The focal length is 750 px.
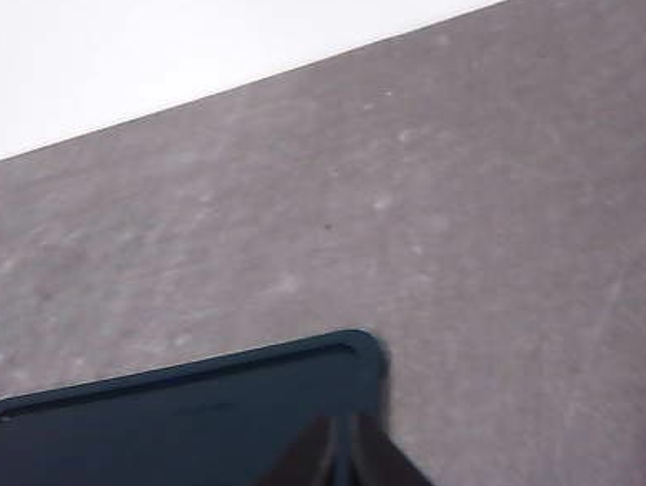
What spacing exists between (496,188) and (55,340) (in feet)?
1.03

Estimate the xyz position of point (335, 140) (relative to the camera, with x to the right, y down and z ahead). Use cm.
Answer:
(1.0, -8.3, 60.7)

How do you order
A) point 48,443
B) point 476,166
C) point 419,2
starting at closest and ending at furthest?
1. point 48,443
2. point 476,166
3. point 419,2

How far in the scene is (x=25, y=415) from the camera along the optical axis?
462 mm

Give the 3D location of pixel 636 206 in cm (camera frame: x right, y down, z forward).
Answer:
(17.6, -2.0, 41.7)

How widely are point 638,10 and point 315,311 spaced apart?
0.37 metres

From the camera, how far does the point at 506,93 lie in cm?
56.6

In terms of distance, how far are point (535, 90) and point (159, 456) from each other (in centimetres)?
36.8

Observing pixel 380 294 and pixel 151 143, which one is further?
pixel 151 143

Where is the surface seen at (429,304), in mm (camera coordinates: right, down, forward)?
(60, 34, 415)

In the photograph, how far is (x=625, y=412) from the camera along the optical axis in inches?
12.59

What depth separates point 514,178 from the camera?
479mm

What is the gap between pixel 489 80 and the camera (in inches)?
23.33

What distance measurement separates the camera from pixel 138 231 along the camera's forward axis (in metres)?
0.61

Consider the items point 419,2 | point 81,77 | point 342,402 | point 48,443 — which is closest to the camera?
point 342,402

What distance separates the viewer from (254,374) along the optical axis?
0.41 metres

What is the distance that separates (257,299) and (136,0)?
1.288 feet

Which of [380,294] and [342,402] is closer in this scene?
[342,402]

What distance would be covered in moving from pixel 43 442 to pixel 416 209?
0.874 feet

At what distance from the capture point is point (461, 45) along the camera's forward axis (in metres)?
0.66

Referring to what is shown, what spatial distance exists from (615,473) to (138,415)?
0.823 feet

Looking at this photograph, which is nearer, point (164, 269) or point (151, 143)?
point (164, 269)

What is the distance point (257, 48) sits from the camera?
0.75 metres
